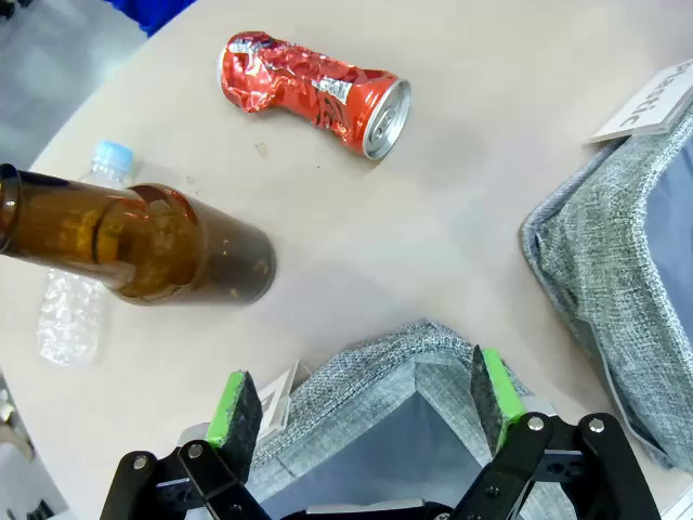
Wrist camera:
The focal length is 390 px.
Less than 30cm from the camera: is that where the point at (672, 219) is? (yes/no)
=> Yes
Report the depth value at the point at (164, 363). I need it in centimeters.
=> 26.0
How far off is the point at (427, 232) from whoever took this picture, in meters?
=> 0.239
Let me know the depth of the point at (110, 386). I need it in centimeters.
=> 26.6
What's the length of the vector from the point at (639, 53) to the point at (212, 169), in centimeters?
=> 35.6
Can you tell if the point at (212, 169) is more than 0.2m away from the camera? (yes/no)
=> Yes
